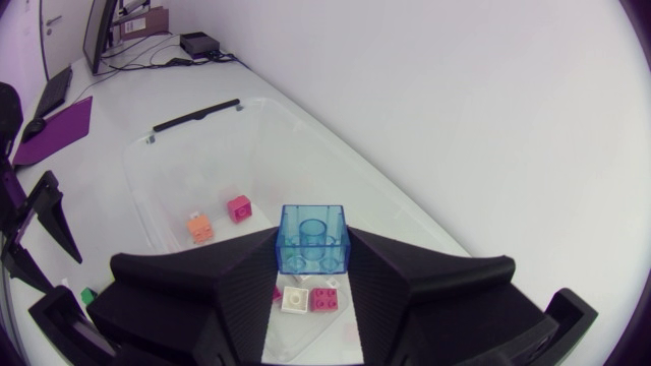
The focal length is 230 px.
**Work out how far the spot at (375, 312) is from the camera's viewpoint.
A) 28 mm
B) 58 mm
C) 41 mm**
B)

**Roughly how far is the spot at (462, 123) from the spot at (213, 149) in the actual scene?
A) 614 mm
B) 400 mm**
B)

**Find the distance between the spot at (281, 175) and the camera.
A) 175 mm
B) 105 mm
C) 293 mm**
C)

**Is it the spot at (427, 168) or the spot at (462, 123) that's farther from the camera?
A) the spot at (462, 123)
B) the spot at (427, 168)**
B)

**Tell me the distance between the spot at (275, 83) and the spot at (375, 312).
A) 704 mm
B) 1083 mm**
A)

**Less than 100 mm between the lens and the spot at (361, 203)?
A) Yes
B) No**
B)

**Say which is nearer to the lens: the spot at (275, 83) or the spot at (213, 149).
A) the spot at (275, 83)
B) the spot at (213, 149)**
B)

